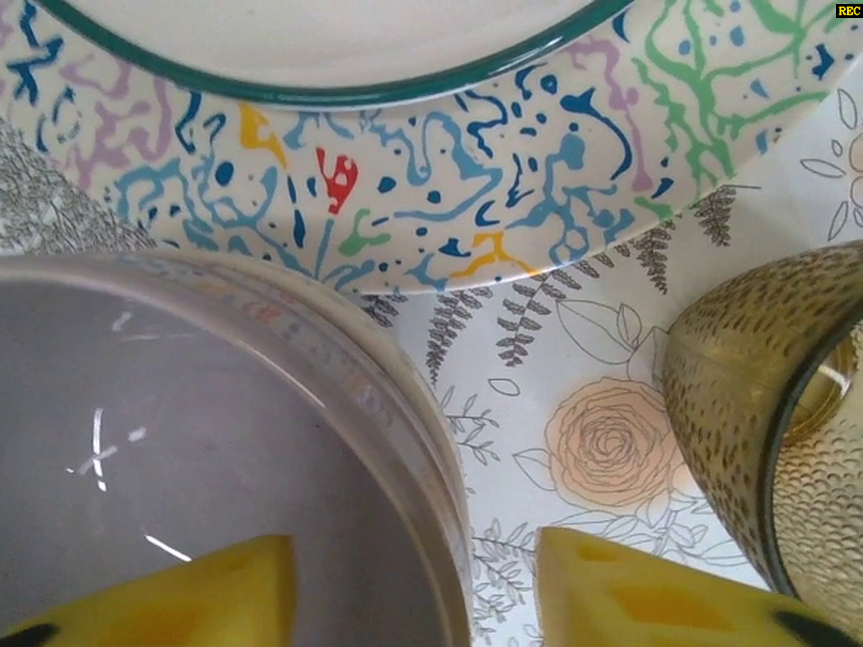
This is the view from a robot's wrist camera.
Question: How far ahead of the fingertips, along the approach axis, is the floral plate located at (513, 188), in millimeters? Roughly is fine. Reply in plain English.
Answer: 71 millimetres along the approach axis.

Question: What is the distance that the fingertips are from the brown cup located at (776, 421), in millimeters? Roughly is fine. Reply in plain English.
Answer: Around 58 millimetres, I'd say.

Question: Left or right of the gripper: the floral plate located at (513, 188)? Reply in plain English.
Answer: It's right for the floral plate located at (513, 188).

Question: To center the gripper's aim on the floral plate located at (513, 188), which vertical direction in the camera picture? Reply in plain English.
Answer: I'd say up.

